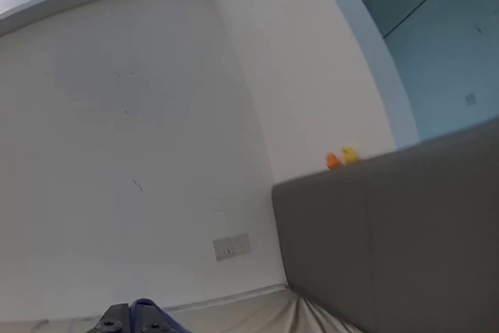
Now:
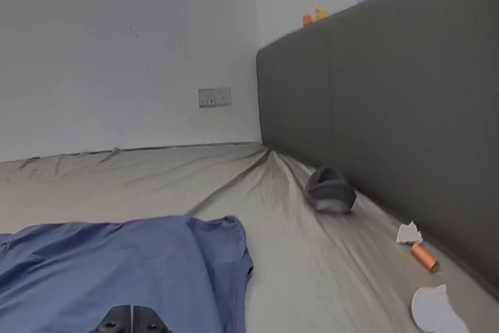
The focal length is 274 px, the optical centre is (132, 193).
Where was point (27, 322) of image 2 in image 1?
out of view
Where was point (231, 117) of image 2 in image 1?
[251, 264]
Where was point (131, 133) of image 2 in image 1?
[145, 295]
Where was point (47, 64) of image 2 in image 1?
[50, 221]
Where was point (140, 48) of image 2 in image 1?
[148, 202]
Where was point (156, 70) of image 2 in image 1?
[166, 225]
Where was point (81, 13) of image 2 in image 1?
[82, 166]
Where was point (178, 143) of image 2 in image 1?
[197, 300]
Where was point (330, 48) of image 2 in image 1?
[367, 203]
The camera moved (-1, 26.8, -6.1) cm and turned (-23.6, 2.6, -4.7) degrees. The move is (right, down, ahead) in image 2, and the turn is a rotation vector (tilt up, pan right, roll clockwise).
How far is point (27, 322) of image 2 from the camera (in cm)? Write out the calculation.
In image 1: out of view, so can't triangulate
Depth ≈ 33.1 cm
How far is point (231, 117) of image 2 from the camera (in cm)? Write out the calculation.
In image 1: (251, 264)
Lens distortion: too large to triangulate
Depth ≈ 138.7 cm
